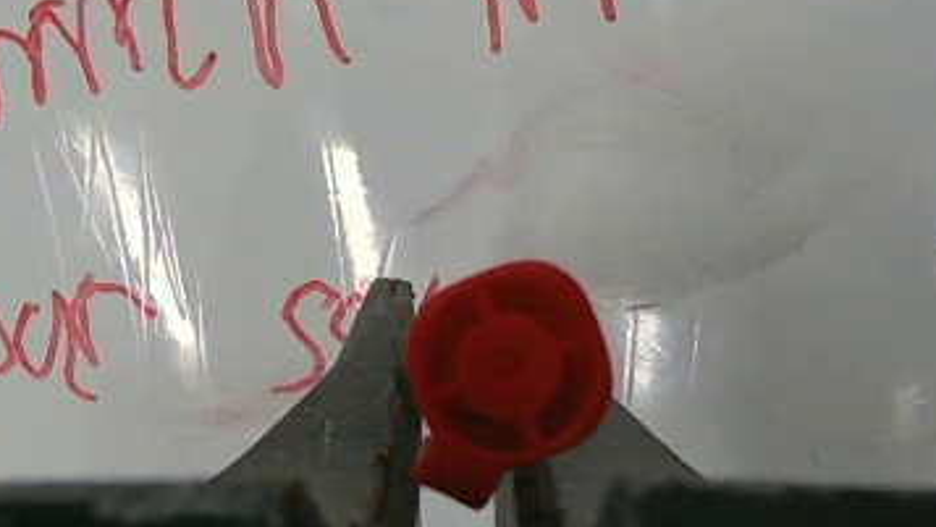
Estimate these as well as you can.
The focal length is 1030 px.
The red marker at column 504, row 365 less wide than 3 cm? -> Yep
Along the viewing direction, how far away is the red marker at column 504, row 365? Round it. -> 8 cm
